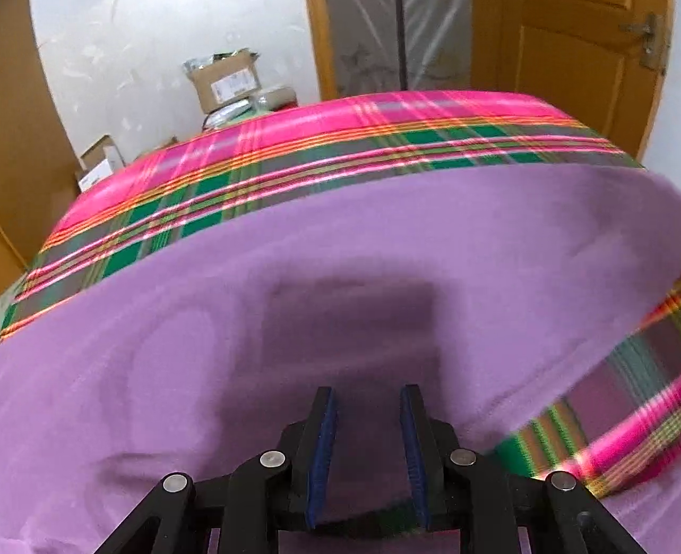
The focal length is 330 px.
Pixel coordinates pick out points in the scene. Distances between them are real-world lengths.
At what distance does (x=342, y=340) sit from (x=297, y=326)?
0.023 meters

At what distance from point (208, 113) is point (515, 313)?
1.071 meters

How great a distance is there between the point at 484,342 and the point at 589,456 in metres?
0.072

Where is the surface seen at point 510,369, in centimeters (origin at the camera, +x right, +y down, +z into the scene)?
(7.3, 3.9, 12.2)

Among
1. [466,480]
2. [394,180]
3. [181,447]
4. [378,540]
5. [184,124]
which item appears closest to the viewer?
[466,480]

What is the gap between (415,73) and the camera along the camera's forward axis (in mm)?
1347

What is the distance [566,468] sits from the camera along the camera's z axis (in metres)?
0.091

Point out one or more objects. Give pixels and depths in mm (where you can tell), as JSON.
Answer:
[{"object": "purple garment", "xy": [374, 265], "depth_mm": 173}, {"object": "open wooden door", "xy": [576, 37]}]

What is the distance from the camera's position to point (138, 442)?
0.120 meters

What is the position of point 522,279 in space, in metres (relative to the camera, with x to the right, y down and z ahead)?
(0.096, -0.001, 0.155)

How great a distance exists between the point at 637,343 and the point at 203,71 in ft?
3.728

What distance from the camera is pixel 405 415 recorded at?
0.100m

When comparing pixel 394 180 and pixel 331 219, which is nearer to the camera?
pixel 331 219

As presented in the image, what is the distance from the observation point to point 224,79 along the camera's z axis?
2.765ft

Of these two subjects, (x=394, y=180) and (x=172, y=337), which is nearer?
(x=172, y=337)

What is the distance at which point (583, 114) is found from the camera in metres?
0.780

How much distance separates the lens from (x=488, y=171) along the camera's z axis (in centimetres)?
22.6

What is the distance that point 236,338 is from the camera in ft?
0.502
